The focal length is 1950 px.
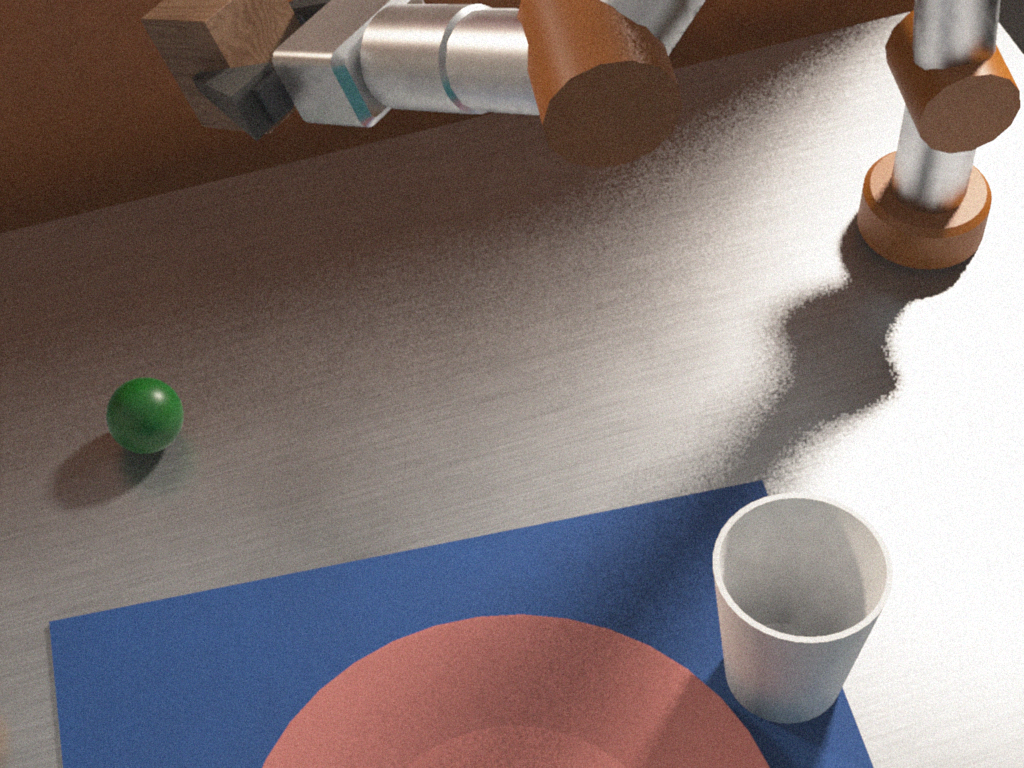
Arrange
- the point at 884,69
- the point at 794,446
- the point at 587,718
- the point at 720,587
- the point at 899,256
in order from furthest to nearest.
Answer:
1. the point at 884,69
2. the point at 899,256
3. the point at 794,446
4. the point at 587,718
5. the point at 720,587

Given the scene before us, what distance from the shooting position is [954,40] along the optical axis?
105.9cm

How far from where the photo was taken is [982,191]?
1.176m

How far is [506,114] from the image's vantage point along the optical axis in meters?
1.275

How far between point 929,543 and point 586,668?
0.208 meters

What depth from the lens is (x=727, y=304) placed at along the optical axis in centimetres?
116.8

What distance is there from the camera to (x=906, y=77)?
3.613 feet

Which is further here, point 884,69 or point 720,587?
point 884,69

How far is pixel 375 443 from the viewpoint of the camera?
1106 mm

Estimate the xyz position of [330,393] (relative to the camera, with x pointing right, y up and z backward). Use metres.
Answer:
(-0.105, -0.005, -1.129)

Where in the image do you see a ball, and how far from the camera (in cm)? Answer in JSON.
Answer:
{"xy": [144, 415], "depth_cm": 107.3}

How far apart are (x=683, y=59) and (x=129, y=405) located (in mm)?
494

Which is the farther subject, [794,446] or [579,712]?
[794,446]

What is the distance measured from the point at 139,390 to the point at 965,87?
484mm

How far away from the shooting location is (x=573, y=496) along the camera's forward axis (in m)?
1.081

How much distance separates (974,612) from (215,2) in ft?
1.649

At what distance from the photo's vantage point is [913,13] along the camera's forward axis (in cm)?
110.8

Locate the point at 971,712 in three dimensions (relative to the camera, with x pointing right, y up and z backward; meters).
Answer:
(0.233, -0.167, -0.992)
